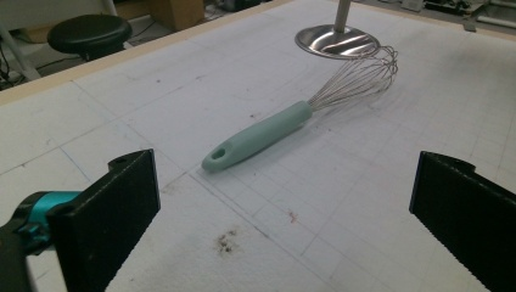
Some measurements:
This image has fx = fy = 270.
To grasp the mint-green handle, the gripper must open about 0.9 in.
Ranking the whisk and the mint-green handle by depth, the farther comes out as the whisk.
